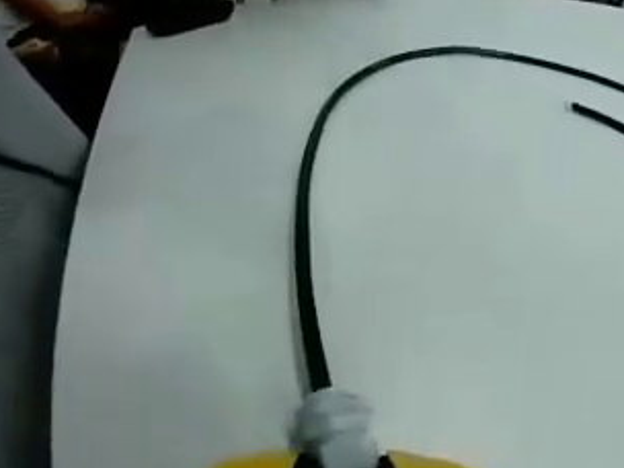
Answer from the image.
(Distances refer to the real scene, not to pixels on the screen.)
How far from the spot at [411, 352] is the spot at [534, 169]?

14.0 centimetres

Check which of the spot at [403, 21] and the spot at [534, 169] is farther from the camera.

the spot at [403, 21]

Is the spot at [411, 352] more than 30 centimetres from where the picture was taken? (yes/no)

no

Determine the distance from the spot at [434, 72] to the spot at [432, 356].

24.3 centimetres

Using depth, how far is the spot at [413, 280] from the spot at [403, 21]?

34.2 centimetres

